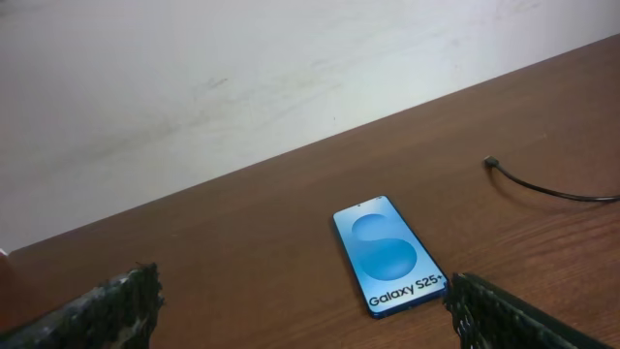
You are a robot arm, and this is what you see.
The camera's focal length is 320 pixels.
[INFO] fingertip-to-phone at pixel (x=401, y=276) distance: 22.7 centimeters.
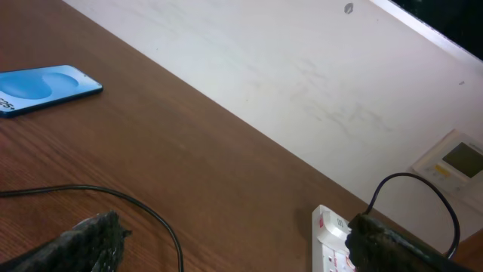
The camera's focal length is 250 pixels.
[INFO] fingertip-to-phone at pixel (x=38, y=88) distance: 37.8 centimeters.
